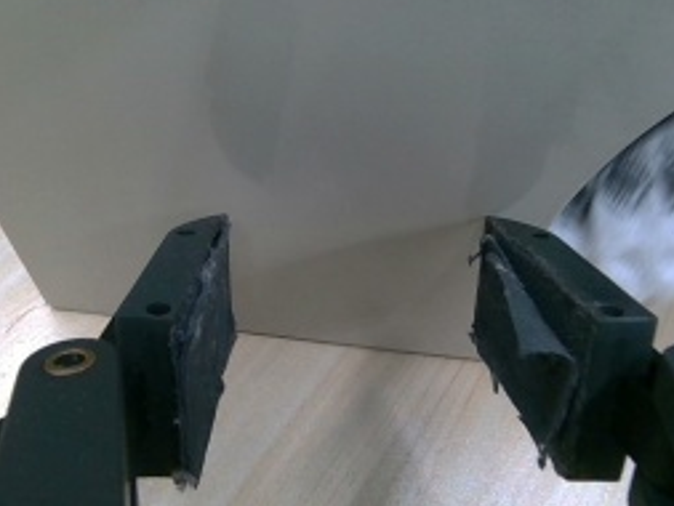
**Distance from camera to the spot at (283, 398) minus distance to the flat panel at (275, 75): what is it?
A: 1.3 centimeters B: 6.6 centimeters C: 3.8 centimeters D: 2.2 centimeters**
B

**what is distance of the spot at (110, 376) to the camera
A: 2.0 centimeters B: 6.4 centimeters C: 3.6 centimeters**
B

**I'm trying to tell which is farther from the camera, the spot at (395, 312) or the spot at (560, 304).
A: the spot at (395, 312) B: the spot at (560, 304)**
A

